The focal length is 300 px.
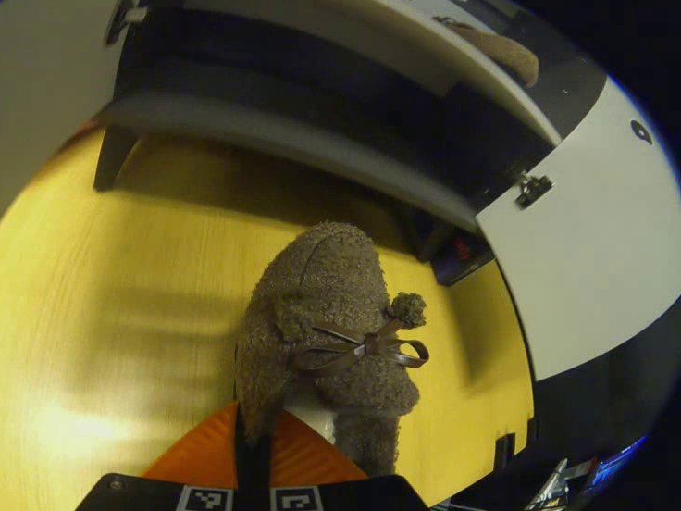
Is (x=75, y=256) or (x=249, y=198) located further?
(x=249, y=198)

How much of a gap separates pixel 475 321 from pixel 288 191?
361 millimetres

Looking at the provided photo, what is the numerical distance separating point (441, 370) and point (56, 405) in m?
0.401

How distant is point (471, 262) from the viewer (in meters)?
0.420

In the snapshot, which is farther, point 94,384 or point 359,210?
point 359,210

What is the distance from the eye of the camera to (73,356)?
0.136 m

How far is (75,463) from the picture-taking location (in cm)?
9.1

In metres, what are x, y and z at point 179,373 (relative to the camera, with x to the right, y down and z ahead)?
(-0.116, 0.101, 0.179)

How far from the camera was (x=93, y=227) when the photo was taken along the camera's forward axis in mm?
200

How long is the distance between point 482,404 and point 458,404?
0.068 meters

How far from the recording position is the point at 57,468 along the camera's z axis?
78 mm

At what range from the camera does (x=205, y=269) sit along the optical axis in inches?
9.53

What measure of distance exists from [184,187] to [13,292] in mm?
220

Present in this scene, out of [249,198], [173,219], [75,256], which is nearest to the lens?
[75,256]

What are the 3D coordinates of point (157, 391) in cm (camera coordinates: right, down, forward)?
(-12.7, 11.3, 16.2)

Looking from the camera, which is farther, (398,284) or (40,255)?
(398,284)

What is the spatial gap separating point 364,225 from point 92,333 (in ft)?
1.166

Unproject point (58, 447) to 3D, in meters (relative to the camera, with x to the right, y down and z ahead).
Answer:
(-0.184, 0.155, 0.090)

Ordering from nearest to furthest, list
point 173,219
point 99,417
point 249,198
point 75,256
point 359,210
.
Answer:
point 99,417
point 75,256
point 173,219
point 249,198
point 359,210

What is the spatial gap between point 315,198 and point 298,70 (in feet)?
0.860

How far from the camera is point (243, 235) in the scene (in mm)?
289

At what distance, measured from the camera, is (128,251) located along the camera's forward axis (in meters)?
0.209

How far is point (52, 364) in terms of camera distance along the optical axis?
0.122 meters
